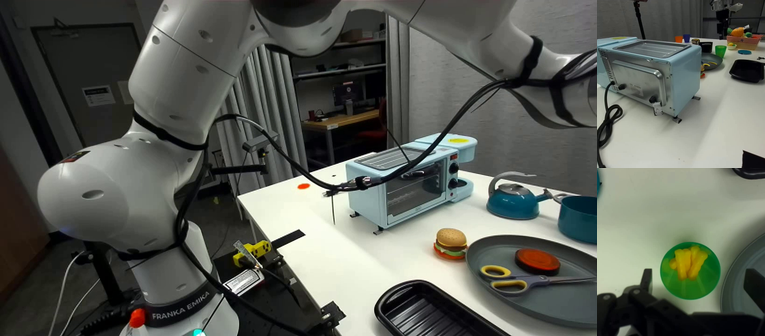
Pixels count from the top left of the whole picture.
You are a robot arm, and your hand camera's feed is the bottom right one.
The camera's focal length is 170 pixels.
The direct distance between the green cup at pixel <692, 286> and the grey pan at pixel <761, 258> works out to 13.0 cm.
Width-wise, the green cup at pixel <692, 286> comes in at 8.0 cm.
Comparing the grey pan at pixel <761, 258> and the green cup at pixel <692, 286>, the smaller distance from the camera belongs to the green cup.
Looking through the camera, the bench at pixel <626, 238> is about 30.1 cm away.
